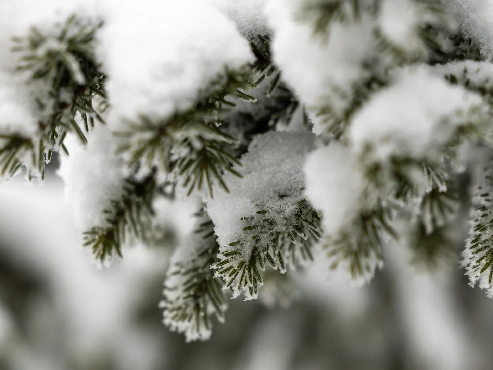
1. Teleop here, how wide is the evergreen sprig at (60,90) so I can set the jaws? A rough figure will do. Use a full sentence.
Edge to edge, the evergreen sprig at (60,90) spans 2 in.
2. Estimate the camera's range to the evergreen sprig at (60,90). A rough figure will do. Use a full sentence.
The z-distance from the camera to the evergreen sprig at (60,90) is 11 in.
